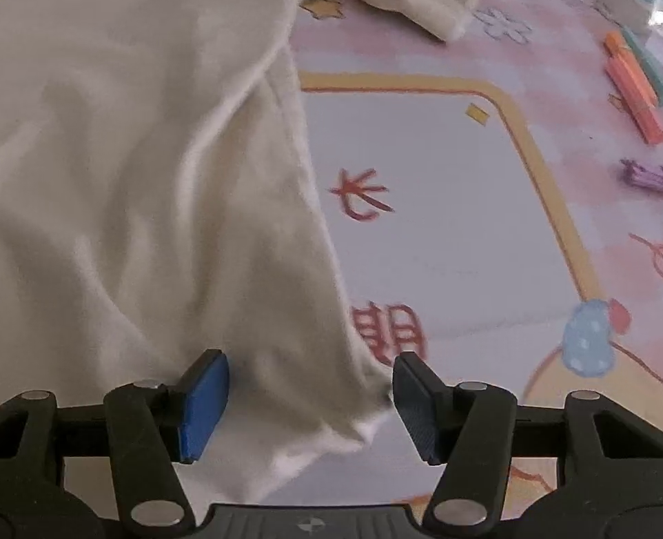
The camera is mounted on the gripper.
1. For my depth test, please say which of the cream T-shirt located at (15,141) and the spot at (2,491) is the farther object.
cream T-shirt located at (15,141)
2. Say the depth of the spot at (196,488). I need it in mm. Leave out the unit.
129
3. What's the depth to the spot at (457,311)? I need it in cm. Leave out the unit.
19.9
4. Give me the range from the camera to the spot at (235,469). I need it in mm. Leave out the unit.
133
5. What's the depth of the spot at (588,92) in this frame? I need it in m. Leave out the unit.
0.290
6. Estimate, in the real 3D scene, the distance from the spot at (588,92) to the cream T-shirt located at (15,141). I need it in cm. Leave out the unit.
32.9
